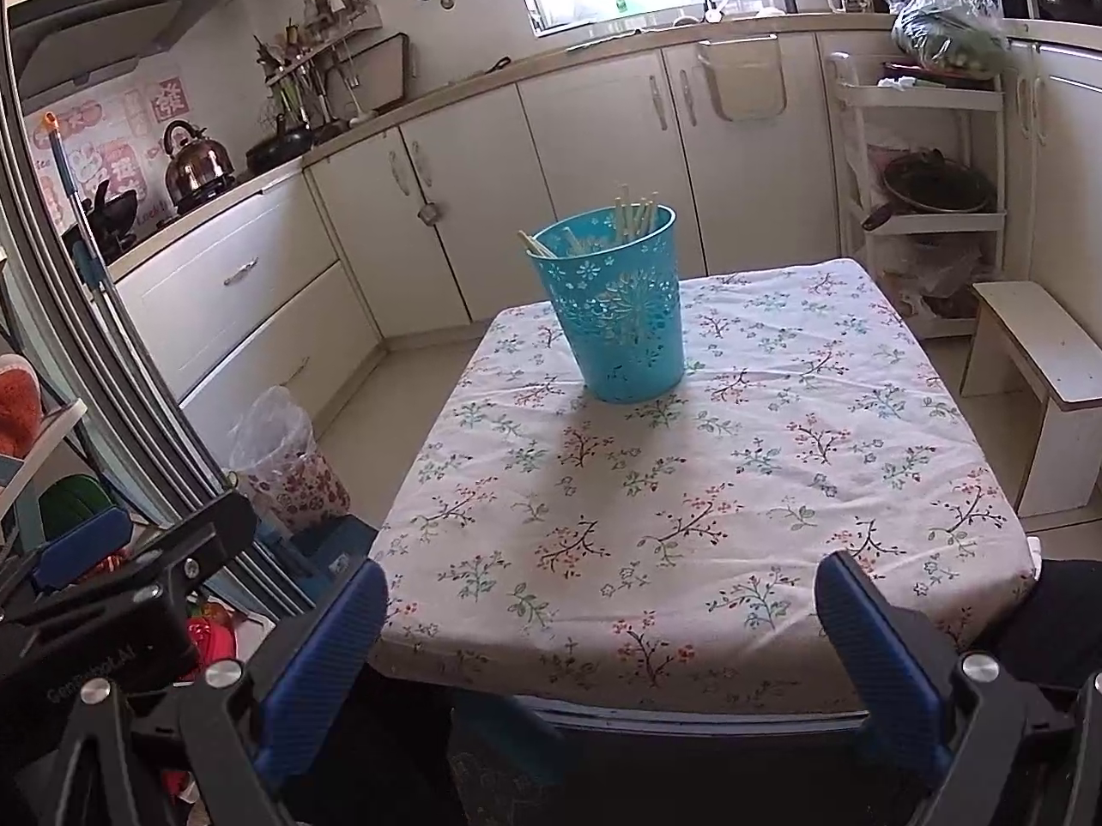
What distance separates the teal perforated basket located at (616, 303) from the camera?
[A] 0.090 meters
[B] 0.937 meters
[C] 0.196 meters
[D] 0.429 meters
D
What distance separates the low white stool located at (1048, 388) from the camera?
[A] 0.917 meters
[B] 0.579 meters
B
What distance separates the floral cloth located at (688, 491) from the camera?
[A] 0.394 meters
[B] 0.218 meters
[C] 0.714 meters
A
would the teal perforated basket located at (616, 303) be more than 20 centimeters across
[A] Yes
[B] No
B
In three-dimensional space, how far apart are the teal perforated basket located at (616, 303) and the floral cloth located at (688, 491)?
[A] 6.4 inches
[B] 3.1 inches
A
